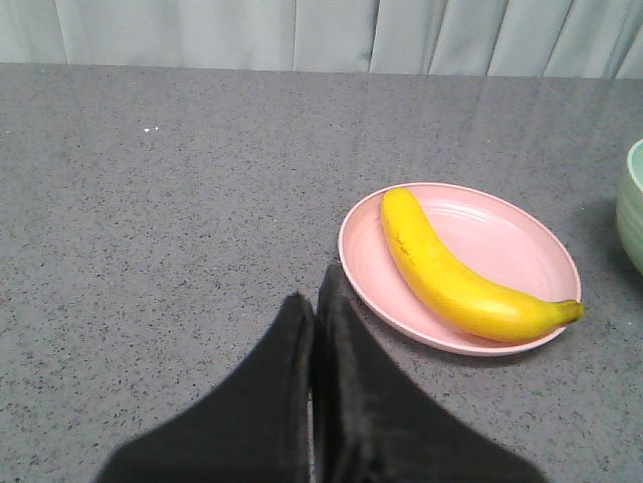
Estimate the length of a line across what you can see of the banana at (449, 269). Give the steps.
Actual size ≈ 15.0 cm
Endpoints: (383, 225), (545, 333)
Apparent size = √((545 − 383)² + (333 − 225)²) = 195 px
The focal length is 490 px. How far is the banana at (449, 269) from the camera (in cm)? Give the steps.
Depth = focal length × actual size / apparent size = 490 × 15.0 / 195 = 37.7 cm
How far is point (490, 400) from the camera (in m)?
0.336
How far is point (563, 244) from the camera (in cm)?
46.8
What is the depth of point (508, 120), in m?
0.660
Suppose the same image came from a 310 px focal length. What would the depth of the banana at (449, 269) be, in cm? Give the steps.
Depth = focal length × actual size / apparent size = 310 × 15.0 / 195 = 23.8 cm
